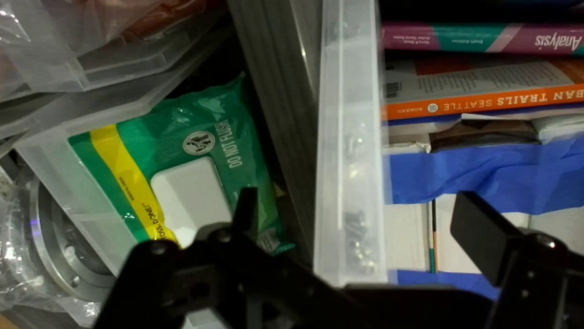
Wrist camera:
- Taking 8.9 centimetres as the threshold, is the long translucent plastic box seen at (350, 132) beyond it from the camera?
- yes
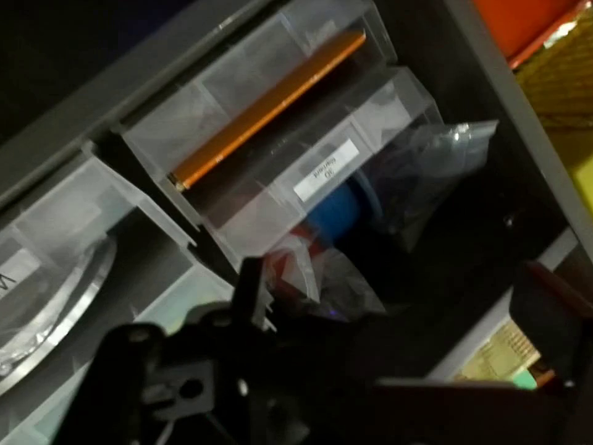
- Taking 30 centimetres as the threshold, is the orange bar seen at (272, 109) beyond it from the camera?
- yes
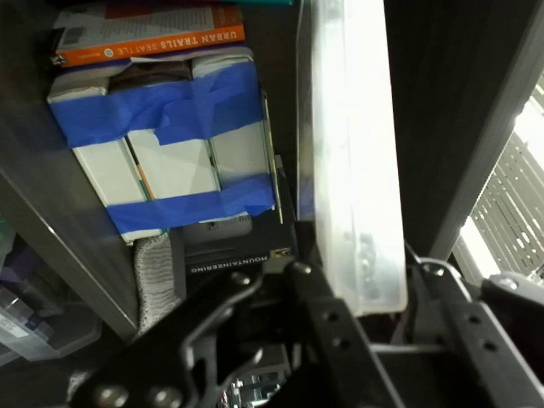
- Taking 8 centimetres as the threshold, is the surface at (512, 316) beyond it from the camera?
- yes
